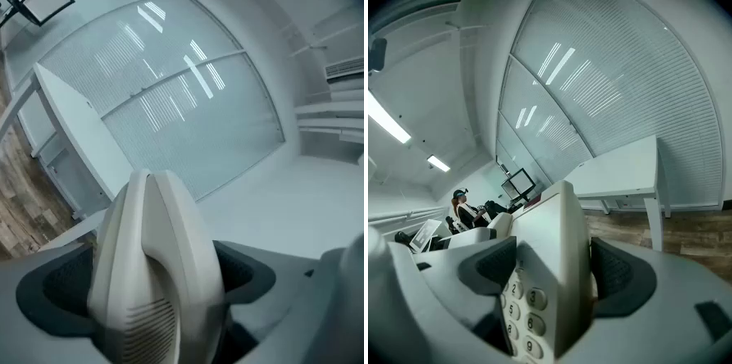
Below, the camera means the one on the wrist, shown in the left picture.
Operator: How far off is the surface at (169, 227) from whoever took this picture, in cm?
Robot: 7.6 centimetres
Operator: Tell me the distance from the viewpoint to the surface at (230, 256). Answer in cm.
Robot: 7.5 centimetres
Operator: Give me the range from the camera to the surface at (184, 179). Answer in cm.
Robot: 112.8 centimetres
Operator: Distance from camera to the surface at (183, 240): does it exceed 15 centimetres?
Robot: No
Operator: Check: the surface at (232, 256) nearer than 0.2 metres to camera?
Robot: Yes
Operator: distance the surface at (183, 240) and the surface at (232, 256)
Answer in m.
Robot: 0.035 metres
